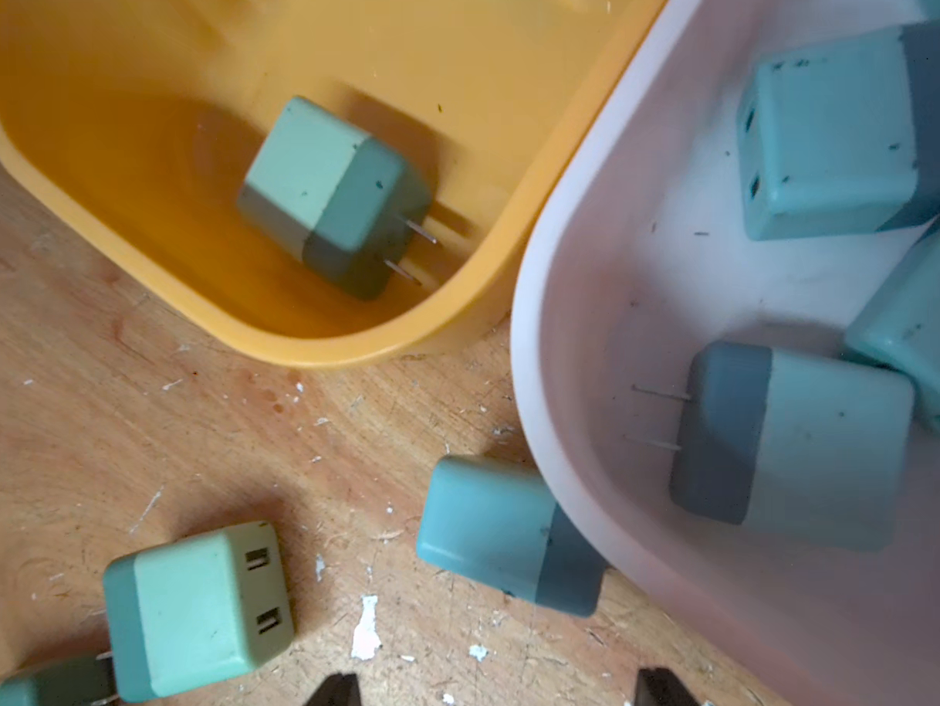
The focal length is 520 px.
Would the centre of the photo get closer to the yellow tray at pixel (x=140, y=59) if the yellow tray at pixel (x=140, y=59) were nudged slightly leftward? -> no
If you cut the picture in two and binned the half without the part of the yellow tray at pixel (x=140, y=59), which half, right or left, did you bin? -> right
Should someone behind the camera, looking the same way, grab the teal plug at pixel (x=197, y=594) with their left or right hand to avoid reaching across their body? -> left
